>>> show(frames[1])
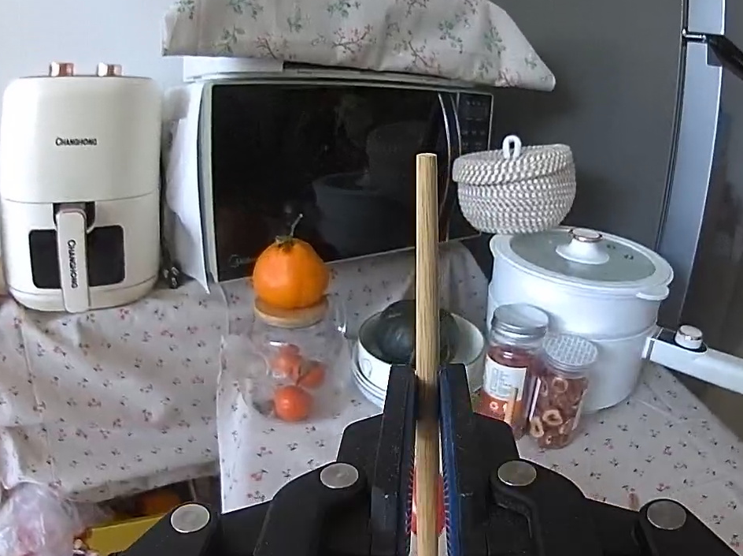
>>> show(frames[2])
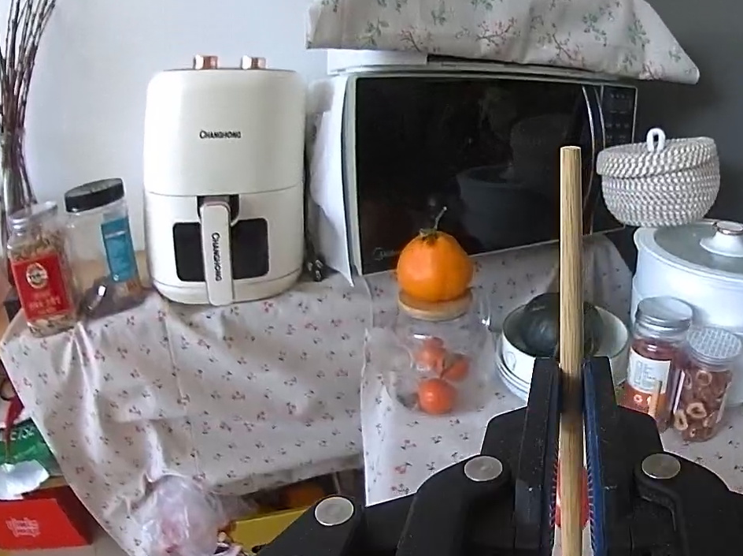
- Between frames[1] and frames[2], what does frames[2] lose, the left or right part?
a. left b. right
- b
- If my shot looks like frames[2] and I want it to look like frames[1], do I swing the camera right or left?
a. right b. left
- a
